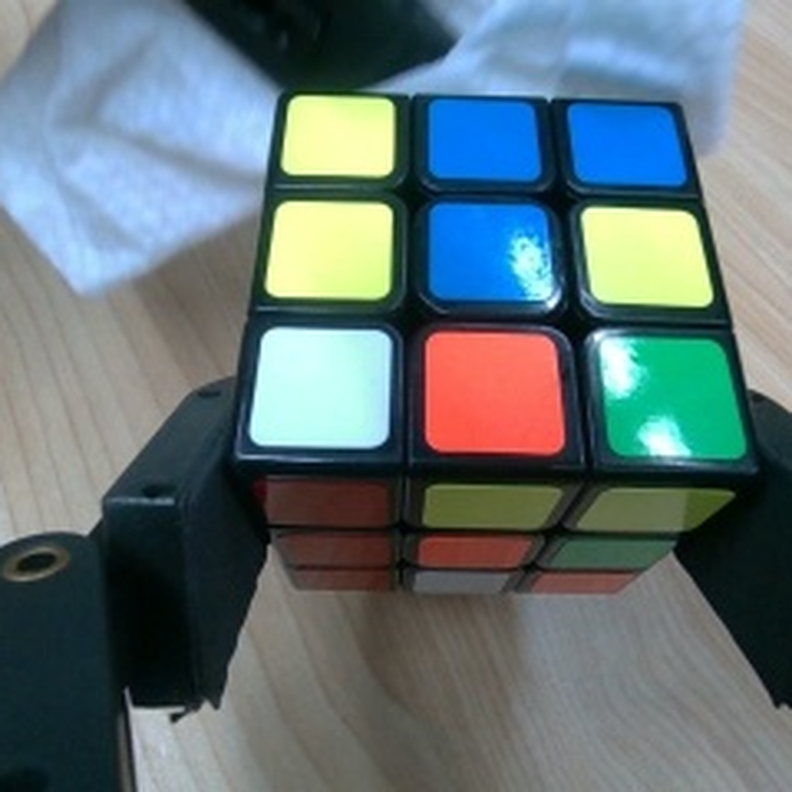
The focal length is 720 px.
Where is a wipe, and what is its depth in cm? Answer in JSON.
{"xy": [113, 143], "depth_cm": 11.5}
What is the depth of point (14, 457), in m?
0.159
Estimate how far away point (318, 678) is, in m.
0.140
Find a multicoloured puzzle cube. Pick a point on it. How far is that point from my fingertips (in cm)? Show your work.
Where the fingertips would meet: pixel (454, 437), depth ~ 11.2 cm
Multicoloured puzzle cube: pixel (493, 437), depth ~ 6.5 cm
Ahead = object depth - fingertip depth = 6.5 - 11.2 = -4.7 cm
Right of the fingertips ~ 0.0 cm
Down from the fingertips ~ -0.3 cm
Straight-line distance = sqrt(ahead**2 + right**2 + down**2) = sqrt((-4.7)**2 + 0.0**2 + (-0.3)**2) = 4.7 cm
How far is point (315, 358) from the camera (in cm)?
6.8
